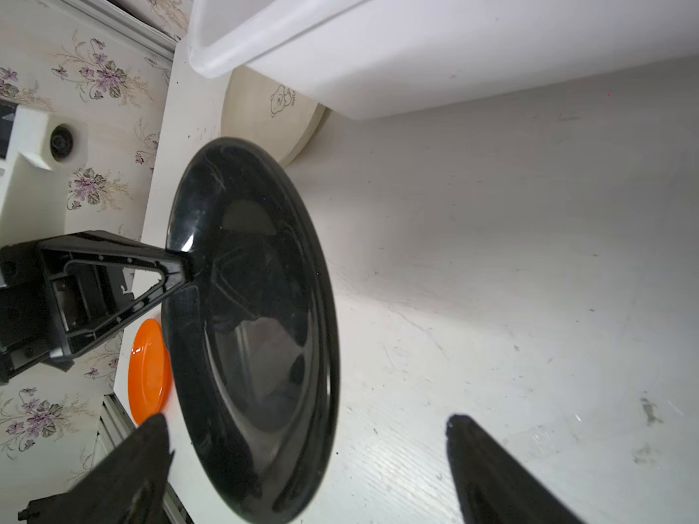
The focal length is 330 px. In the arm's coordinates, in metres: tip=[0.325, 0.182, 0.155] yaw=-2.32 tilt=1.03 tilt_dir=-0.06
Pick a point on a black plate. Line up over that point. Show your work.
Black plate: at (251, 326)
Where the gripper would land: (483, 381)
Offset right in the picture ≈ -0.065 m
Offset up in the picture ≈ 0.029 m
Picture right, in the arm's axes = (cos(yaw), sin(yaw)) = (cos(-2.32), sin(-2.32)) = (-0.681, -0.732)
Picture up, in the arm's axes = (-sin(yaw), cos(yaw)) = (0.732, -0.681)
Move = offset right · picture right + offset up · picture up = -0.065 · (-0.681, -0.732) + 0.029 · (0.732, -0.681) = (0.065, 0.028) m
Target = tip + move = (0.325, 0.182) + (0.065, 0.028) = (0.390, 0.210) m
Length of the move = √(0.065² + 0.028²) = 0.071 m
Lined up already (within 0.02 m)? 0.071 ≥ 0.02, so no
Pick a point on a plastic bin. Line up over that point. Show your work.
Plastic bin: at (385, 31)
Where the gripper would land: (483, 381)
Offset right in the picture ≈ 0.015 m, after correcting for the viewing angle (in raw pixels, the point is left of the landing spot)
Offset up in the picture ≈ 0.147 m
Picture right, in the arm's axes = (cos(yaw), sin(yaw)) = (cos(-2.32), sin(-2.32)) = (-0.681, -0.732)
Picture up, in the arm's axes = (-sin(yaw), cos(yaw)) = (0.732, -0.681)
Move = offset right · picture right + offset up · picture up = 0.015 · (-0.681, -0.732) + 0.147 · (0.732, -0.681) = (0.097, -0.111) m
Target = tip + move = (0.325, 0.182) + (0.097, -0.111) = (0.422, 0.071) m
Length of the move = √(0.097² + (-0.111)²) = 0.147 m
Lined up already (within 0.02 m)? 0.147 ≥ 0.02, so no
